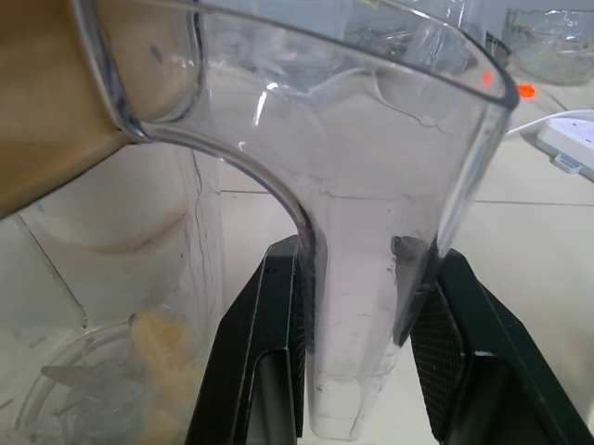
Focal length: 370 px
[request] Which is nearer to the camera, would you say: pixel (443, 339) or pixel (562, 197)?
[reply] pixel (443, 339)
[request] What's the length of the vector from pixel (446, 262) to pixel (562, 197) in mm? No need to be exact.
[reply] 320
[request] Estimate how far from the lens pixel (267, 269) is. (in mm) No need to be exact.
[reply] 72
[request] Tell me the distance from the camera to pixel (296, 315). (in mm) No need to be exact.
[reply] 66
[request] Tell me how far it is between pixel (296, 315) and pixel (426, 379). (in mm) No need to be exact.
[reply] 29
